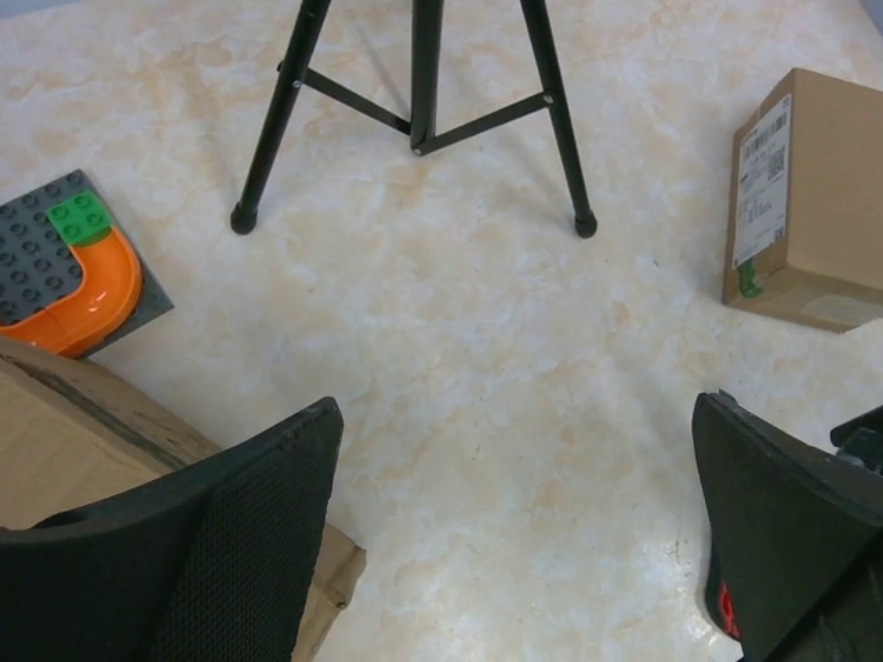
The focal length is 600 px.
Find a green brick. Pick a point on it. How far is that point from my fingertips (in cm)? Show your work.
Where the fingertips would meet: pixel (520, 408), depth: about 14.9 cm
Green brick: pixel (77, 217), depth: about 41.2 cm
Ahead = object depth - fingertip depth = 41.2 - 14.9 = 26.3 cm
Right of the fingertips: about -30.9 cm
Down from the fingertips: about -9.9 cm
Total distance = sqrt(ahead^2 + right^2 + down^2) = sqrt(26.3^2 + (-30.9)^2 + (-9.9)^2) = 41.8 cm
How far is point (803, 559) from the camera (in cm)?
9.3
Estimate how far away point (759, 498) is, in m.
0.109
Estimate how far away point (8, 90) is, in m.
0.455
